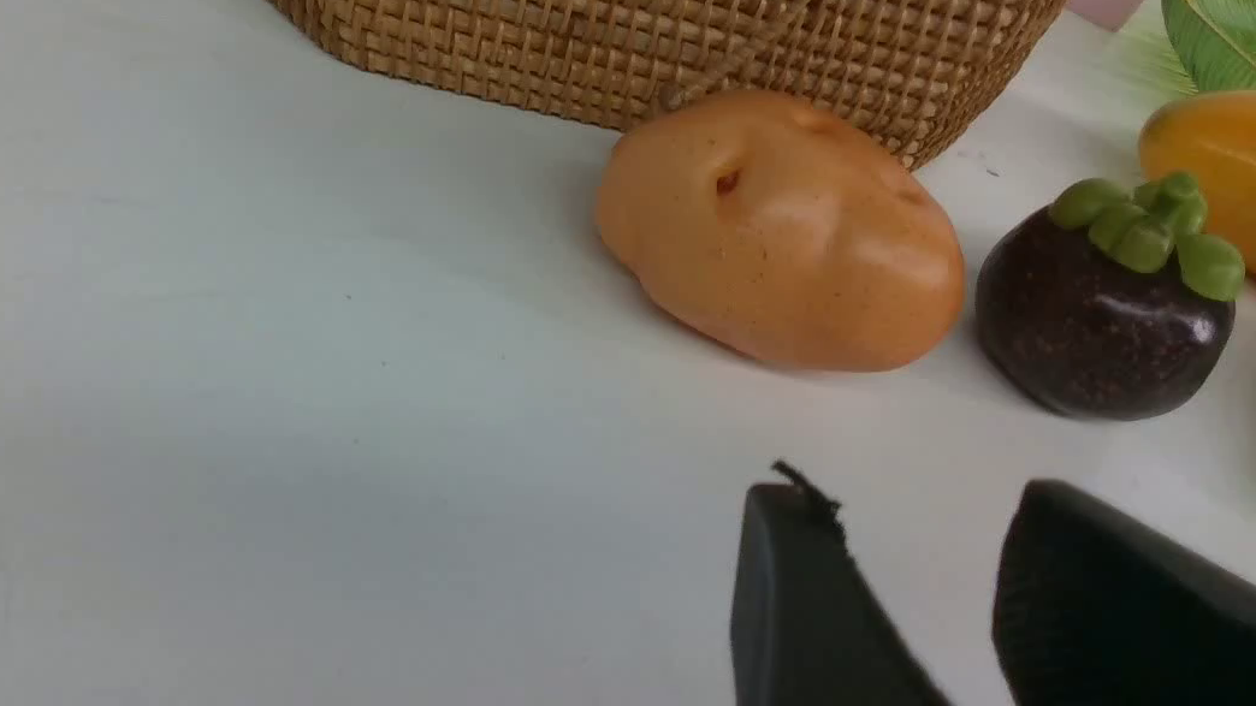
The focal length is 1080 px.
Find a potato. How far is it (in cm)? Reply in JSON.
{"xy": [781, 238], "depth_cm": 24.6}
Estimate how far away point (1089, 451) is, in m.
0.33
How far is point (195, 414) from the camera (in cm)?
22.7
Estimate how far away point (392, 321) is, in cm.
26.5
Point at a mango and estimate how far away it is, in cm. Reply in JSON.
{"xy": [1208, 153], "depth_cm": 38.4}
